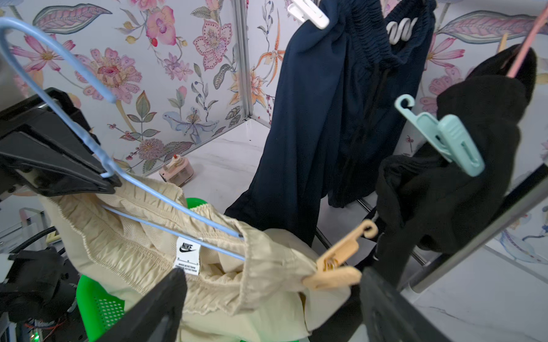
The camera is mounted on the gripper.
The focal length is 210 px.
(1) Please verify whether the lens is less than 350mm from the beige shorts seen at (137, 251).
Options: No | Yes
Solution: Yes
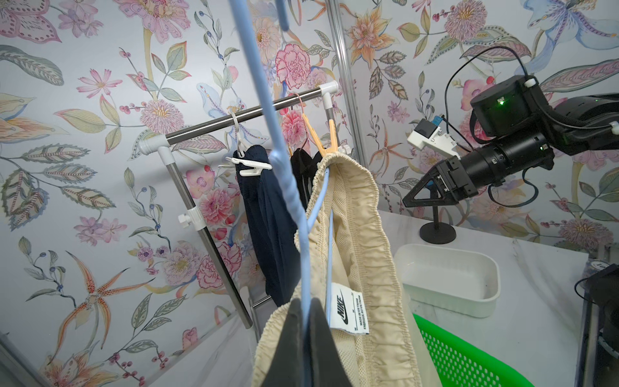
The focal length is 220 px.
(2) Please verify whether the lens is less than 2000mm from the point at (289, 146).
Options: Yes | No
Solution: Yes
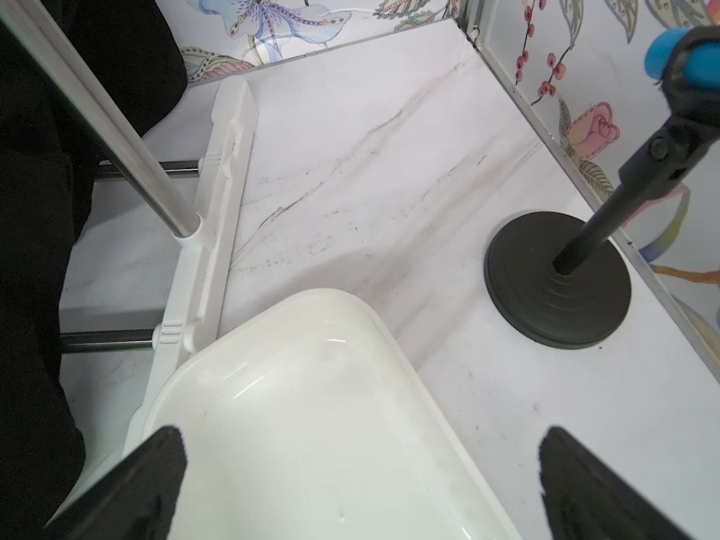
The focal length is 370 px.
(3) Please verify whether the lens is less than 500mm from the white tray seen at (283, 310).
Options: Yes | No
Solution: Yes
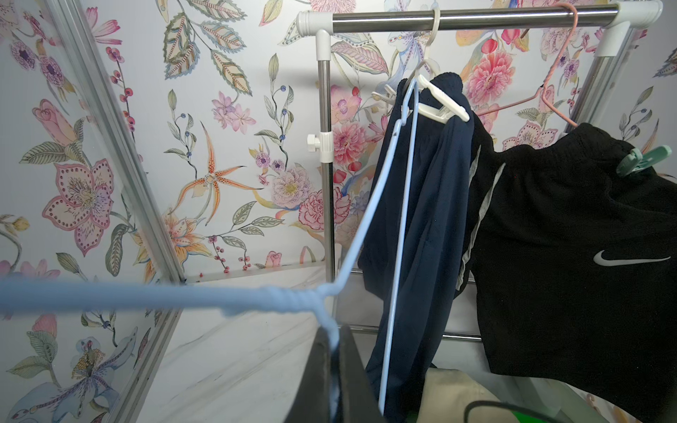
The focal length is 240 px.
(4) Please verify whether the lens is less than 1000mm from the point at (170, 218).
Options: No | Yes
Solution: Yes
